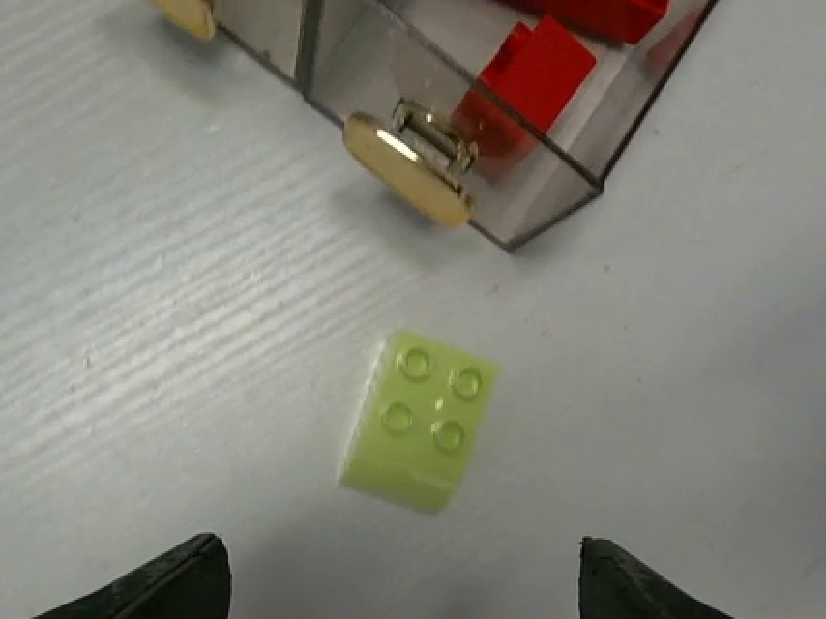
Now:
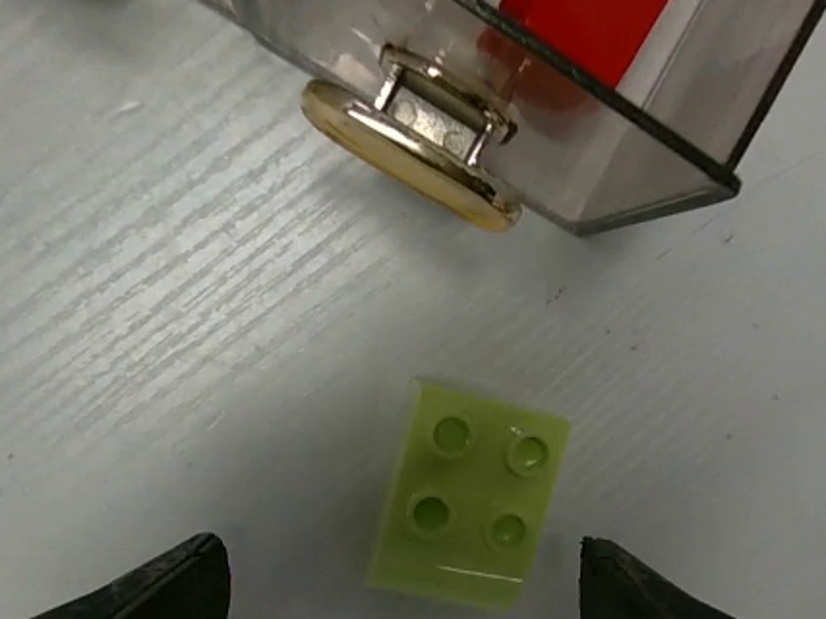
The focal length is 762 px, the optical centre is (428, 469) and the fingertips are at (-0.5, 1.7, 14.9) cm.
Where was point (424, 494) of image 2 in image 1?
[394, 400]
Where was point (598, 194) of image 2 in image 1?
[524, 221]
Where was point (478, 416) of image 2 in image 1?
[435, 351]
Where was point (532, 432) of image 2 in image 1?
[473, 366]
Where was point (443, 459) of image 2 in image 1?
[409, 378]
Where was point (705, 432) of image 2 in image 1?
[592, 397]
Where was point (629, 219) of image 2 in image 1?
[543, 229]
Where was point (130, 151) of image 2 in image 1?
[208, 159]
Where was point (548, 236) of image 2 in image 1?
[488, 252]
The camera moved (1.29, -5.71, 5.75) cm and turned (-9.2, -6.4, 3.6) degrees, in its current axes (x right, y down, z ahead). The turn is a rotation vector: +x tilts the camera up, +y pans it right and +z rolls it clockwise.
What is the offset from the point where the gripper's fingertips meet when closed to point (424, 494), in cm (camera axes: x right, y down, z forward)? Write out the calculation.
In image 1: (394, 400)
Lens distortion: small
With the camera's turn undone = (394, 400) rotated by (9.2, 6.4, -3.6) degrees = (471, 273)
Disparity in y = 273 - 494 = -221 px
Pixels from centre = 273 - 469 = -196 px
Depth = (focal length * move down - pixels from centre * move ahead) / disparity = (762 * (-5.71) - (-196) * 5.75) / (-221) = (-4351.02 - (-1127)) / (-221) = -3224.02 / (-221) = 14.6 cm
Right of the camera = (x - centre x) * depth / focal length = (424 - 428) * 14.6 / 762 = -0.1 cm
Down from the camera = (y - centre y) * depth / focal length = (494 - 469) * 14.6 / 762 = 0.5 cm
From the fingertips = (right, down, depth) - fingertips = (-0.1, 0.5, 14.6) - (-0.5, 1.7, 14.9) = (0.4, -1.2, -0.3) cm
If I closed now, would that point be between the fingertips? maybe
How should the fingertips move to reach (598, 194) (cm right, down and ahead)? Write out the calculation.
In image 1: (524, 221)
Lens distortion: small
With the camera's turn undone = (524, 221) rotated by (9.2, 6.4, -3.6) degrees = (601, 61)
Disparity in y = 61 - 194 = -133 px
Pixels from centre = 61 - 469 = -408 px
Depth = (focal length * move down - pixels from centre * move ahead) / disparity = (762 * (-5.71) - (-408) * 5.75) / (-133) = (-4351.02 - (-2346)) / (-133) = -2005.02 / (-133) = 15.1 cm
Right of the camera = (x - centre x) * depth / focal length = (598 - 428) * 15.1 / 762 = 3.4 cm
Down from the camera = (y - centre y) * depth / focal length = (194 - 469) * 15.1 / 762 = -5.4 cm
From the fingertips = (right, down, depth) - fingertips = (3.4, -5.4, 15.1) - (-0.5, 1.7, 14.9) = (3.9, -7.1, 0.2) cm
If I closed now, would that point be between the fingertips? no
